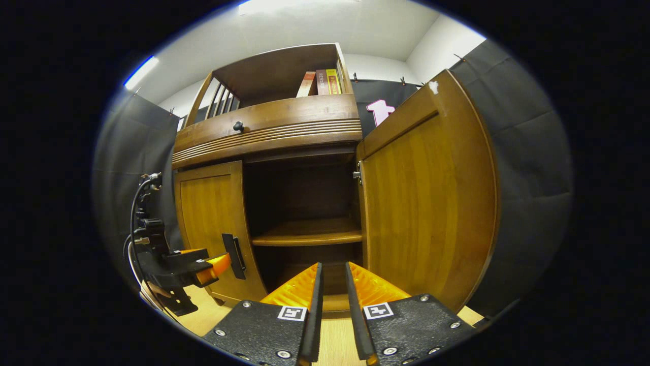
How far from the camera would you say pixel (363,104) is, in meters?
I'd say 0.902 meters.
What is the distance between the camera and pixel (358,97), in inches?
Maybe 36.0 inches.
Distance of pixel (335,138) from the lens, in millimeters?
Depth: 335 millimeters.
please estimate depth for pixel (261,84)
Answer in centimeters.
About 66.9 centimeters.
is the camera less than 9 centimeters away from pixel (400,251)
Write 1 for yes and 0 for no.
0
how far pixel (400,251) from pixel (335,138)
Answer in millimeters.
The distance is about 277 millimeters.
